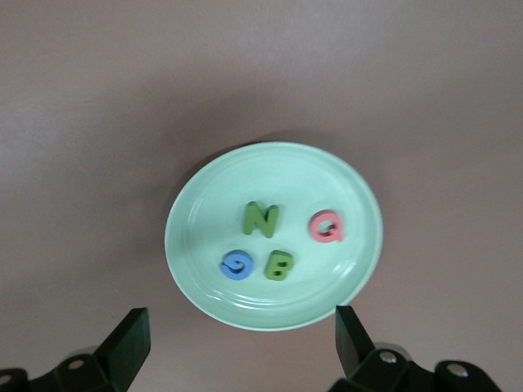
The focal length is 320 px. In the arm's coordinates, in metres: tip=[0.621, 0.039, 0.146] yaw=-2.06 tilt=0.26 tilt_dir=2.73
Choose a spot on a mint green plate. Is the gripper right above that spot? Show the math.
Mint green plate: pixel (300, 179)
Spot straight below the gripper: (246, 206)
Offset right in the image ≈ 0.049 m
Offset up in the image ≈ 0.025 m
Image right, in the arm's axes = (cos(yaw), sin(yaw)) = (cos(-2.06), sin(-2.06)) = (-0.470, -0.883)
Image up, in the arm's axes = (-sin(yaw), cos(yaw)) = (0.883, -0.470)
Move = offset right · image right + offset up · image up = 0.049 · (-0.470, -0.883) + 0.025 · (0.883, -0.470) = (-0.001, -0.055) m
New position = tip + move = (0.621, 0.039) + (-0.001, -0.055) = (0.620, -0.016) m
Distance to move = √((-0.001)² + (-0.055)²) = 0.055 m
Lined up (within 0.02 m)? 0.055 ≥ 0.02, so no
